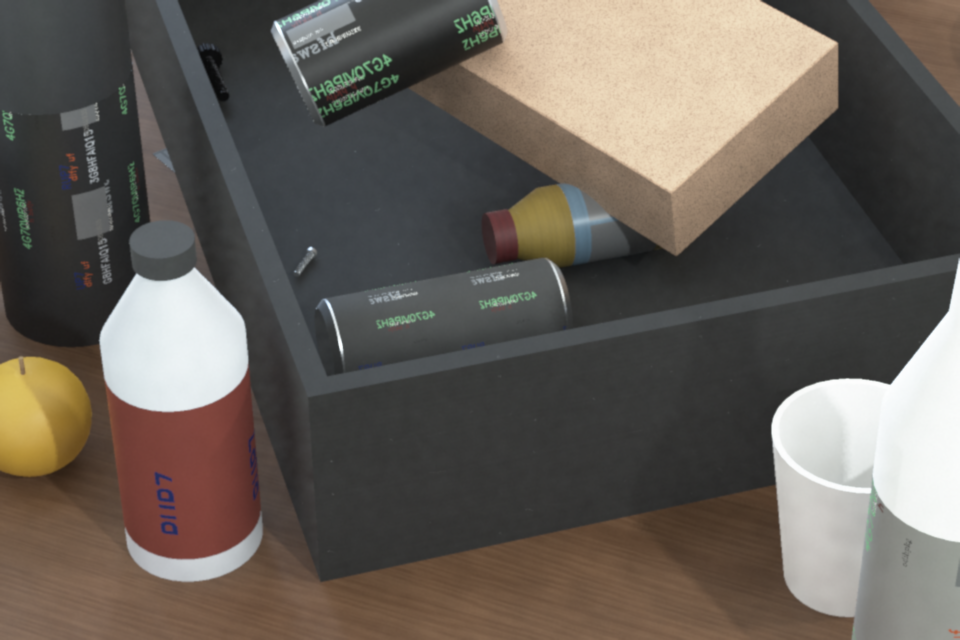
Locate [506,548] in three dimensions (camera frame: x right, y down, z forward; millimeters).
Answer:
(13, 116, 1191)

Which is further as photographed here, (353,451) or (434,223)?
(434,223)

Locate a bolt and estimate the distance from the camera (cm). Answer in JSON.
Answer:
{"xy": [212, 69], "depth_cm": 152.3}

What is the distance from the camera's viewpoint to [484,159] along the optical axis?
4.798ft

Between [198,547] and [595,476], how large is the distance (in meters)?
0.201

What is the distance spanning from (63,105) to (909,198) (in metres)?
0.481

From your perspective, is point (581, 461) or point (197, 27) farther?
point (197, 27)

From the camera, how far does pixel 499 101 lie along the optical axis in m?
1.354

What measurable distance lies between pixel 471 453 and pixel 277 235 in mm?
299

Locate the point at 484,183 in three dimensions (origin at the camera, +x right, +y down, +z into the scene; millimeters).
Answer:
(3, -84, 1442)

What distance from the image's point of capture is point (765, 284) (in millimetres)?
1359

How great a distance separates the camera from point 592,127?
1315 mm

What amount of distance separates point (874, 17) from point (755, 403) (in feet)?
0.972

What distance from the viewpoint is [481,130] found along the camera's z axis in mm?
1394

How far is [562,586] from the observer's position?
1.169 m

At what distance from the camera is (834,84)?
135.7 cm

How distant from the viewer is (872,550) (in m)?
1.016

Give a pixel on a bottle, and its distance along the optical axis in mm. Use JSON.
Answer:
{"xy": [181, 414], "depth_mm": 1107}

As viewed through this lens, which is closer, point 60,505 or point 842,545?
point 842,545
